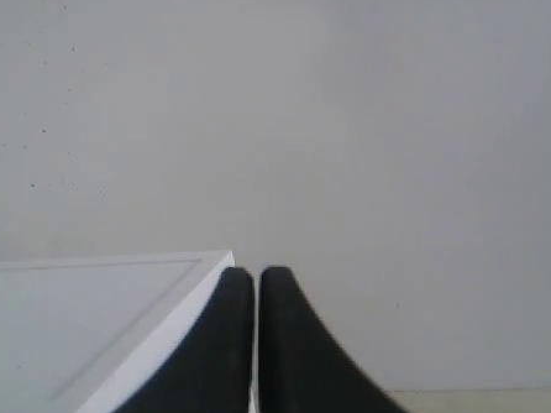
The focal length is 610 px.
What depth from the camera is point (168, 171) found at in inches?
27.86

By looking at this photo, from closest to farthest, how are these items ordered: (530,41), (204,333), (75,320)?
(204,333) → (75,320) → (530,41)

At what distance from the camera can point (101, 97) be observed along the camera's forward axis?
0.695m

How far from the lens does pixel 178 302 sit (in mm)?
426

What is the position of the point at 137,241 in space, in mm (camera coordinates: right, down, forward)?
(-166, 42, 741)

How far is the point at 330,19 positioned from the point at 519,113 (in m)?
0.217

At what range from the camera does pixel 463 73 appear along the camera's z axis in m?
0.624

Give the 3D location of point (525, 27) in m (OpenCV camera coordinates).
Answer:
(0.250, -0.179, 0.604)

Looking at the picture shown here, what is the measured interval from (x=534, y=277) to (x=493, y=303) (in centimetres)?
5.1

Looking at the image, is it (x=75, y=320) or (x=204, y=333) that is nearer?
(x=204, y=333)

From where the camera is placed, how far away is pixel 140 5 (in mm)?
659

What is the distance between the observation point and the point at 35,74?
0.701 metres

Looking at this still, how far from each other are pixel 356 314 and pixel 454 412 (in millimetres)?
140

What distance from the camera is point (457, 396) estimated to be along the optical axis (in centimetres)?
71.0

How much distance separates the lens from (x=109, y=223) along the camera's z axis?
2.427 feet

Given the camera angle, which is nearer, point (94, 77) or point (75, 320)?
point (75, 320)

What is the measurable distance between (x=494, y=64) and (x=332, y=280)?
0.961 feet

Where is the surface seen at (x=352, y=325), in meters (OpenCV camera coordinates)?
(0.089, 0.136, 0.722)

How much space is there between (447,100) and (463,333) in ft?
0.851

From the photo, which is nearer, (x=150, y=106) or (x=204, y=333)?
(x=204, y=333)

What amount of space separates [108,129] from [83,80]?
6.2 cm

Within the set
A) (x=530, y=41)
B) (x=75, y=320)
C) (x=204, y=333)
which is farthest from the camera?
(x=530, y=41)

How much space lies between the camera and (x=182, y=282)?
0.466 meters
